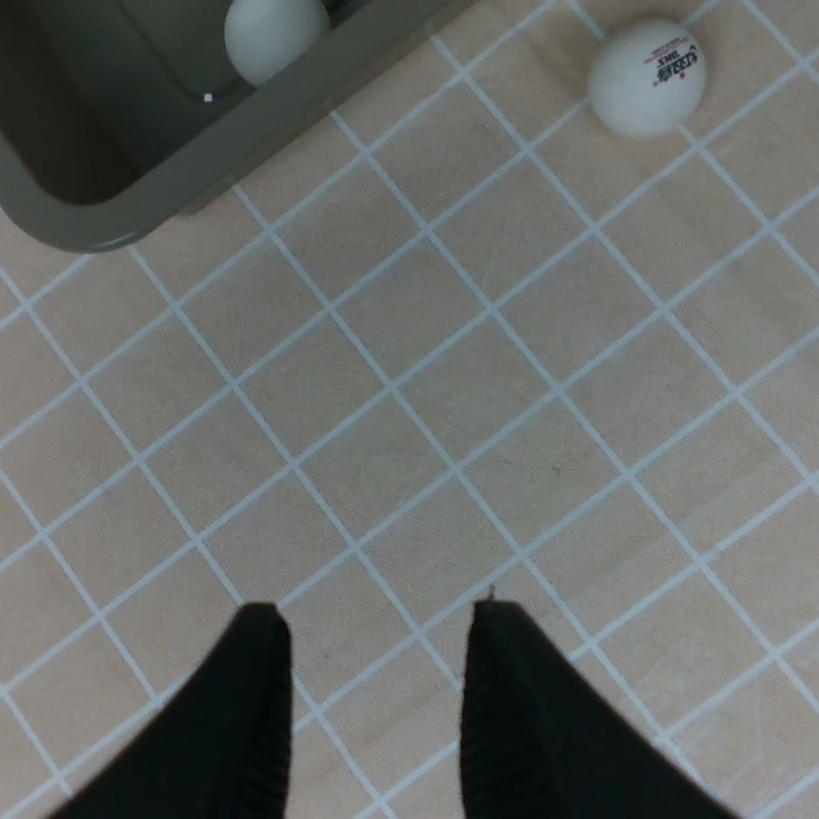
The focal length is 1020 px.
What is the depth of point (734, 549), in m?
0.365
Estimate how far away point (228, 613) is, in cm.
39.1
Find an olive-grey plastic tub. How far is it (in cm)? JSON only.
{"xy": [105, 117], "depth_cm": 41.4}
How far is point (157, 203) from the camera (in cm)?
31.4
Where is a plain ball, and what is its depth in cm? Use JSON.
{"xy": [646, 75], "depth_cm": 34.6}
